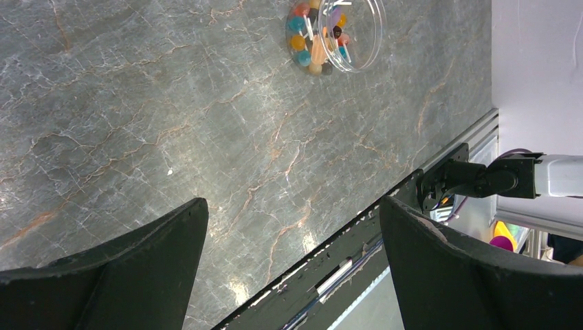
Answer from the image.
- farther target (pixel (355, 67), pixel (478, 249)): pixel (355, 67)
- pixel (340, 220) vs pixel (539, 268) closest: pixel (539, 268)
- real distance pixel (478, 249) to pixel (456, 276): 1.1 centimeters
